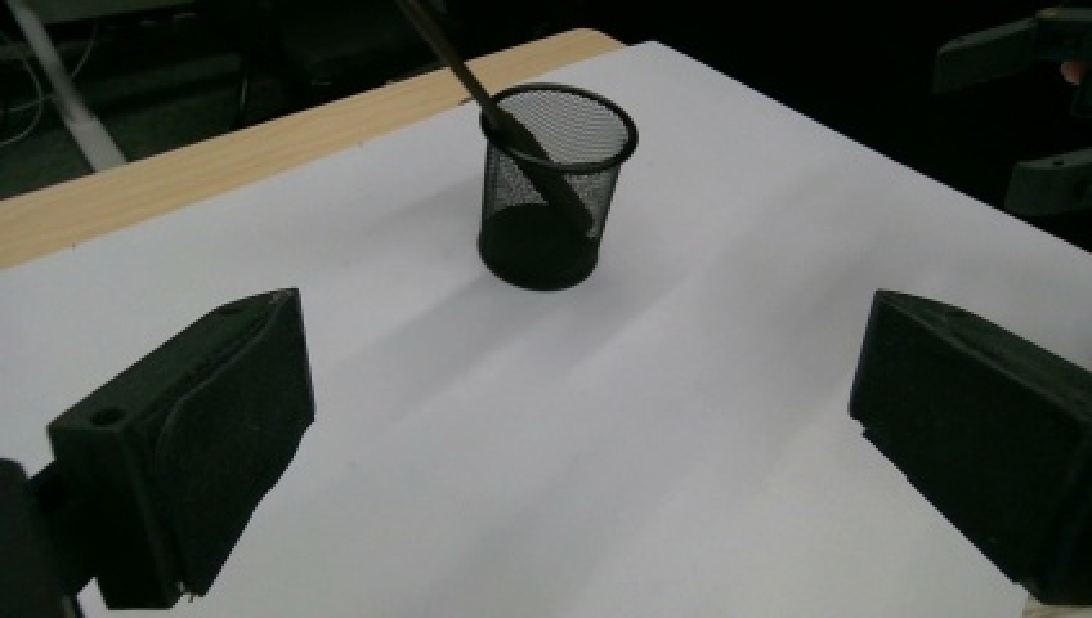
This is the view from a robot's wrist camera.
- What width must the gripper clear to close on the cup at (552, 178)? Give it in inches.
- 3.0 in
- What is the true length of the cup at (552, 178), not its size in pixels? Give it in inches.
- 5.0 in
